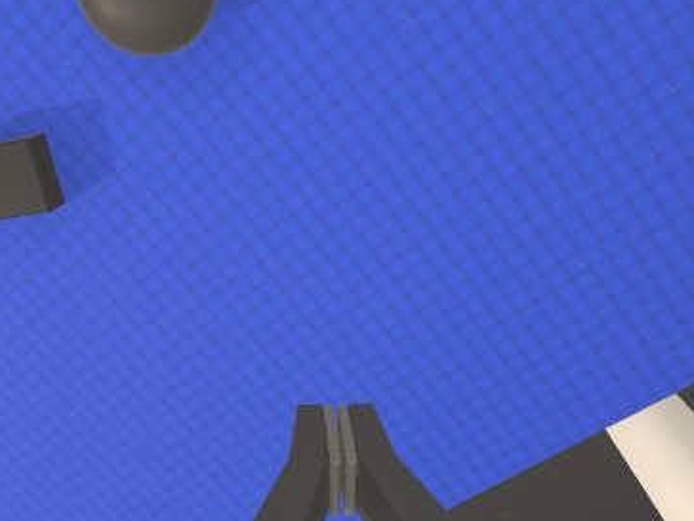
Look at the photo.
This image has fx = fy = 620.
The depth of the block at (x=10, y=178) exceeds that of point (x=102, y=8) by 2.6 in.
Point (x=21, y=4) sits 12.5 in from the camera.
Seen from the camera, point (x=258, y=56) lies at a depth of 12.9 in.
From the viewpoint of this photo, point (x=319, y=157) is 13.6 in away.
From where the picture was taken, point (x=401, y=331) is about 15.0 in away.
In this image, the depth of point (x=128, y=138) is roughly 13.5 in.
